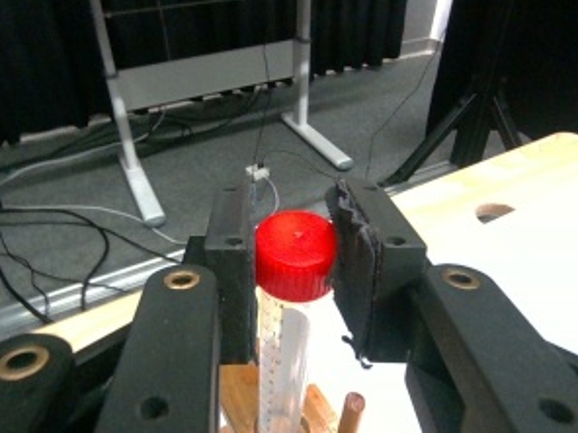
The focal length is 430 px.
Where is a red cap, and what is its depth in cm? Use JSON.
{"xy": [293, 233], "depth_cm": 9.5}
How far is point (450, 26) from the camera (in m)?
1.307
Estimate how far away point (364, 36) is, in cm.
233.6
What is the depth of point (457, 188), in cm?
48.5
